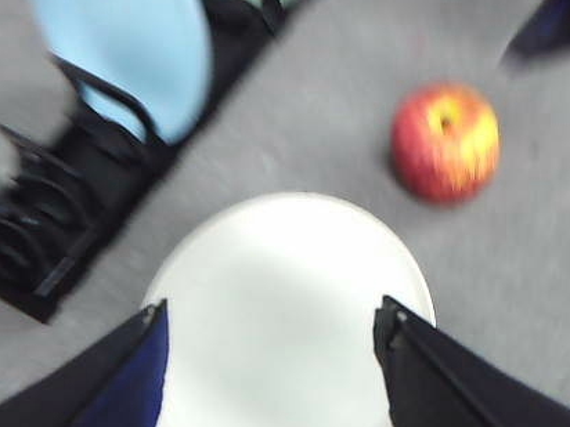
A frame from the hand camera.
planar gripper move to the yellow plate at pixel (285, 371)	0.8 centimetres to the right; 18.5 centimetres down
the yellow plate at pixel (285, 371) distance from lens	41.6 centimetres
the apple at pixel (446, 141) ahead of fingertips along the tool axis	27.2 centimetres
the apple at pixel (446, 141) left/right of gripper	right
